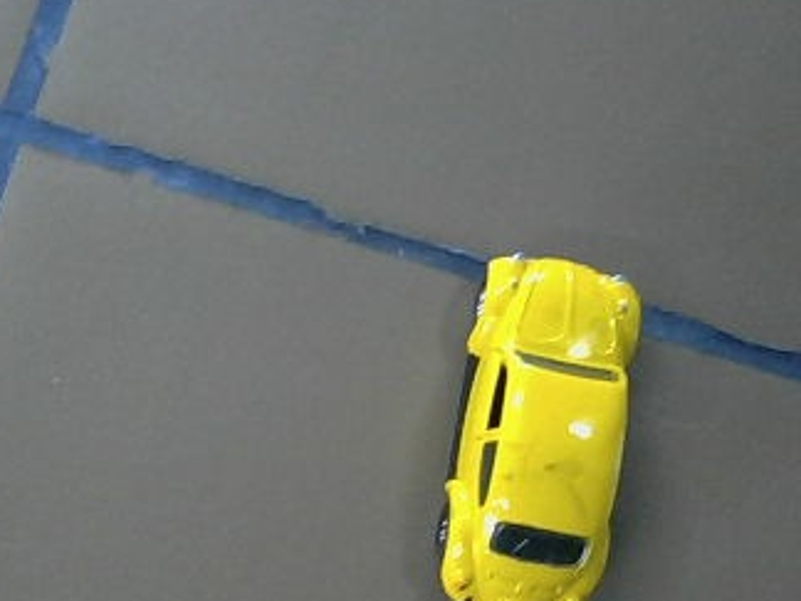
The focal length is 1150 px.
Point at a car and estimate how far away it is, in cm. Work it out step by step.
Location: (542, 414)
Edge pixels: (458, 428), (622, 454)
Size in the image = sqrt((622 - 458)^2 + (454 - 428)^2) = 166 px
Actual size: about 4.8 cm
Distance from the camera = focal length * actual size / size in the image = 1150 * 4.8 / 166 = 33.3 cm
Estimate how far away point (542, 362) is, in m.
0.319
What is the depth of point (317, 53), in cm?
37.1
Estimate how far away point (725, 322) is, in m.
0.363
